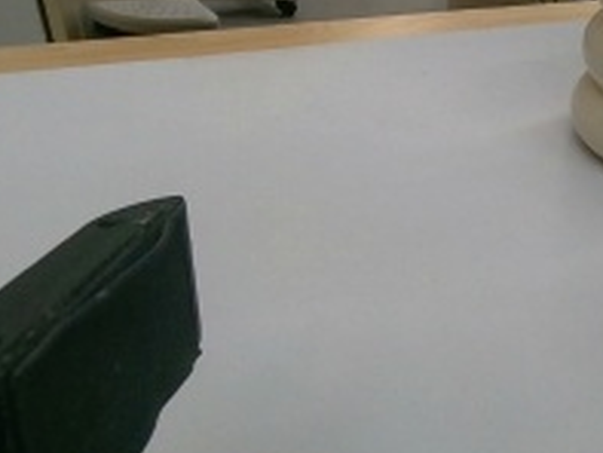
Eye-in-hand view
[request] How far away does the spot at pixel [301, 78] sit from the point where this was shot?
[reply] 15.3 inches
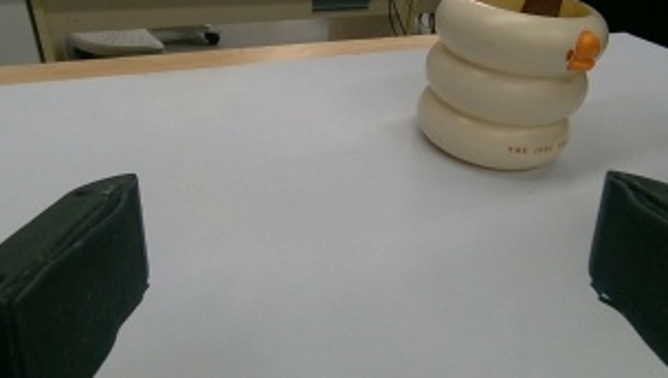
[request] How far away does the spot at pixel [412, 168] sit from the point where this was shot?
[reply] 12.3 inches
